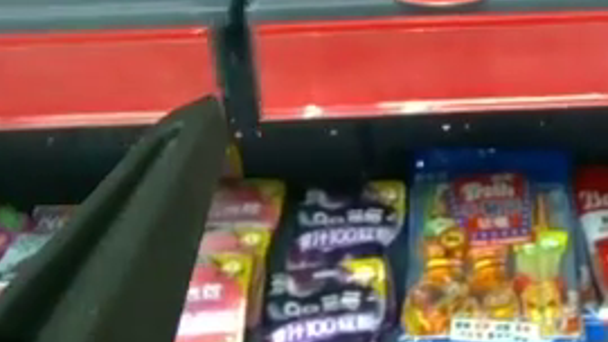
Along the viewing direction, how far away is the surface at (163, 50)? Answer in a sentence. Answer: The depth of the surface at (163, 50) is 329 mm.
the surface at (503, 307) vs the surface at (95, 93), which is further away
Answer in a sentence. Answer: In terms of distance to the camera, between the surface at (503, 307) and the surface at (95, 93) the larger belongs to the surface at (503, 307).
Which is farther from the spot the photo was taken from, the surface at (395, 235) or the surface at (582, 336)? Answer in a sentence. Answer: For the surface at (395, 235) versus the surface at (582, 336), the deeper object is the surface at (395, 235).
